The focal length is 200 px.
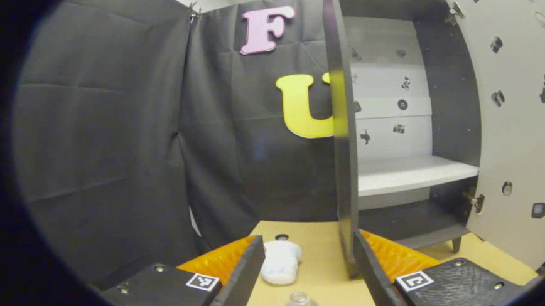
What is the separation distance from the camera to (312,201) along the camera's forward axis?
2.992 ft

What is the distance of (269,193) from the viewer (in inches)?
37.49

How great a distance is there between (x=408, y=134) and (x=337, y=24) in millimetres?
523

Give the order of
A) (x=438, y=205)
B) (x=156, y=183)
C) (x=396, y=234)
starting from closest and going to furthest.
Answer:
(x=396, y=234) < (x=438, y=205) < (x=156, y=183)

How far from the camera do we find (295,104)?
0.855m

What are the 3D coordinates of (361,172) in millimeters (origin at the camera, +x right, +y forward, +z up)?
(258, 541, -70)

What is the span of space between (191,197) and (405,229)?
990 mm

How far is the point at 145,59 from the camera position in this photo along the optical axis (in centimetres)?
72.9

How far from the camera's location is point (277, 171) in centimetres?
91.7

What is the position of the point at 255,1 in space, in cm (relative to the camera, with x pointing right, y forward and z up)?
(-16.3, 89.7, 103.7)

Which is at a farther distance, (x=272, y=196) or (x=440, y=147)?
(x=272, y=196)

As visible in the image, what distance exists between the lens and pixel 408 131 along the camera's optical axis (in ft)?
1.983

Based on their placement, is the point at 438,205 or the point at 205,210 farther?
the point at 205,210

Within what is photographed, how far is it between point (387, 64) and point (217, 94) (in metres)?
0.802

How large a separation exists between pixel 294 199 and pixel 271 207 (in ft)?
0.427

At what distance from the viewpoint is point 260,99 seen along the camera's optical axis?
90.6cm

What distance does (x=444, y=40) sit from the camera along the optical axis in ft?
1.181

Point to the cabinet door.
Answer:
(526, 113)
